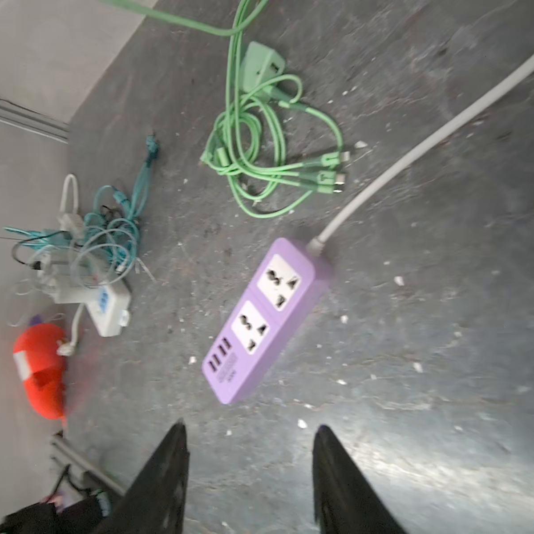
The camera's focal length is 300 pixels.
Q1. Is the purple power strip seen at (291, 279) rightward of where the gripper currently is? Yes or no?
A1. yes

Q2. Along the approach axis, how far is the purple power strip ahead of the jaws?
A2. 151 mm

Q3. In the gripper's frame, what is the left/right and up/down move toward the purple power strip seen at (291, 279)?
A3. right: 35 mm, down: 31 mm

